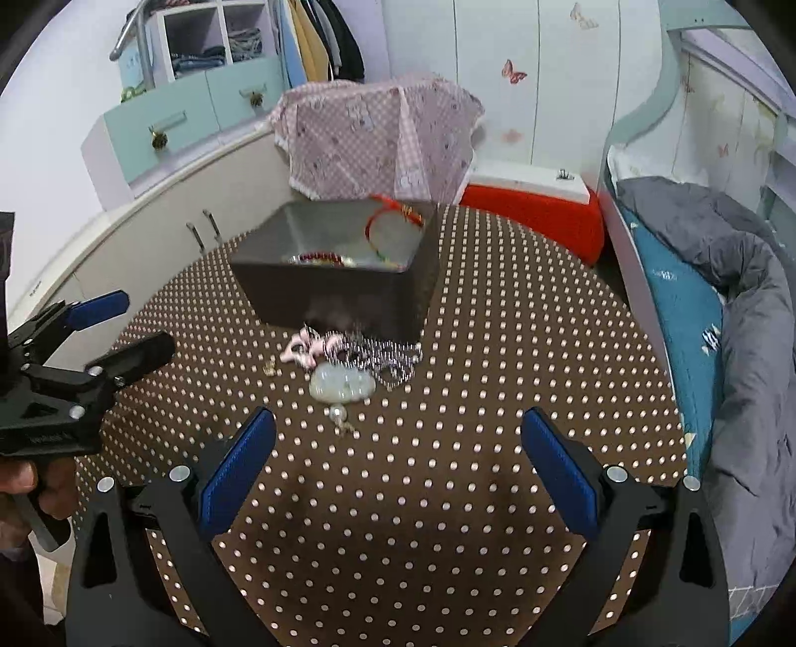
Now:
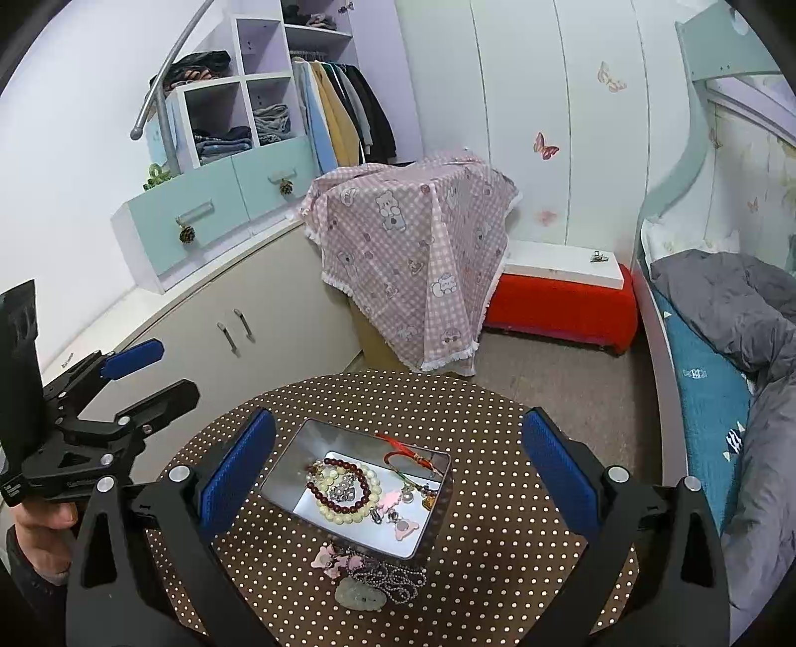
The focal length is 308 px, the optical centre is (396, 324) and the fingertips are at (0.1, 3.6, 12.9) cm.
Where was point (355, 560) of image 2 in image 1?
[333, 341]
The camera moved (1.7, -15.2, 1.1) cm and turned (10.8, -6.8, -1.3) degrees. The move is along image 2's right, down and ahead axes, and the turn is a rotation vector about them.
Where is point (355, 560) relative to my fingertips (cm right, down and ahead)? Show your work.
Same point in image 1: (333, 341)
Lens distortion: too large to triangulate
Estimated depth ≈ 20.7 cm
Right of the camera ≈ -3.6 cm
Down from the camera ≈ 20.5 cm
From the fingertips = (right, down, depth) - fingertips = (-3.6, 20.5, 20.7) - (0.1, 3.6, 12.9) = (-3.7, 16.9, 7.8) cm
Between the fingers? no
